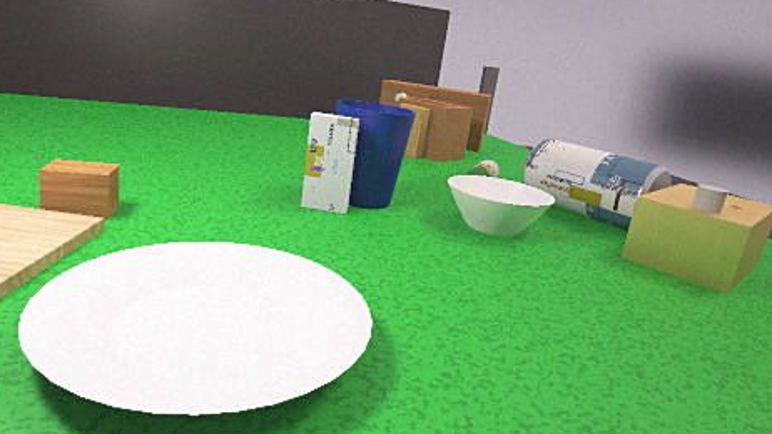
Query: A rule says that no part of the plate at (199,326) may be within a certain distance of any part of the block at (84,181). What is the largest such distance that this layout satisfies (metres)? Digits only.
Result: 0.086
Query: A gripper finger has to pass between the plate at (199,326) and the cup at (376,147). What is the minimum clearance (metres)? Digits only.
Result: 0.157
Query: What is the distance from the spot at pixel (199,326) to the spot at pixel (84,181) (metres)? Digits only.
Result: 0.166
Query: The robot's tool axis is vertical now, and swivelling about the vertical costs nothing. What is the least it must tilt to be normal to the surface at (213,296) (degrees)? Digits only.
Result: 0
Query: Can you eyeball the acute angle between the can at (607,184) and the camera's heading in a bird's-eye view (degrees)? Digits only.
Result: 45
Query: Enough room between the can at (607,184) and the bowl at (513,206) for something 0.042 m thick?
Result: Yes.
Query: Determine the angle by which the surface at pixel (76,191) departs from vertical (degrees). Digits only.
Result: 0
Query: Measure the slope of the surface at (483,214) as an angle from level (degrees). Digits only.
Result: 57
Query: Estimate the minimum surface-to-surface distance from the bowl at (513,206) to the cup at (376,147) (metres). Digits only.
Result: 0.043
